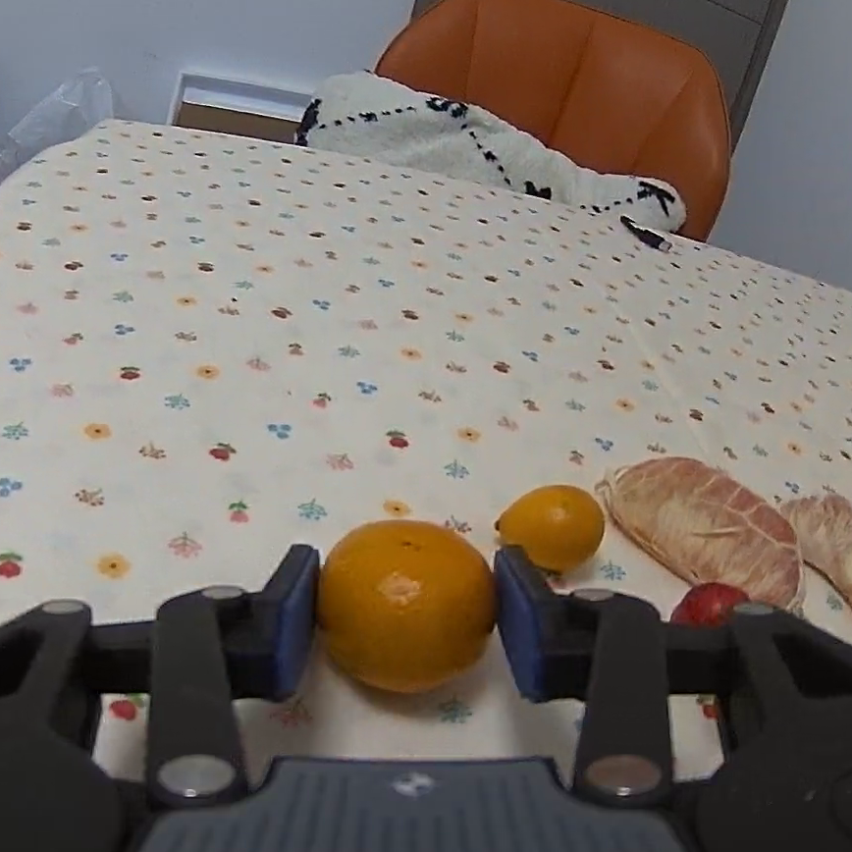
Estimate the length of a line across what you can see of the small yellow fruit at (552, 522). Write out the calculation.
Actual span: about 2.6 cm
Edge pixels: (518, 499), (595, 552)
Span in the image = sqrt((595 - 518)^2 + (552 - 499)^2) = 93 px
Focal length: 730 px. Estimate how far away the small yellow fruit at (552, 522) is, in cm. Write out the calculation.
Depth = focal length * actual span / span in the image = 730 * 2.6 / 93 = 20.4 cm
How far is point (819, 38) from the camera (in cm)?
134.8
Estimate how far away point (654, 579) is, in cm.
20.3
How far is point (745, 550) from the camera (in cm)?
20.1
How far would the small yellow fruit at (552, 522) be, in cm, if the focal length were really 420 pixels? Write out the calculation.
Depth = focal length * actual span / span in the image = 420 * 2.6 / 93 = 11.7 cm
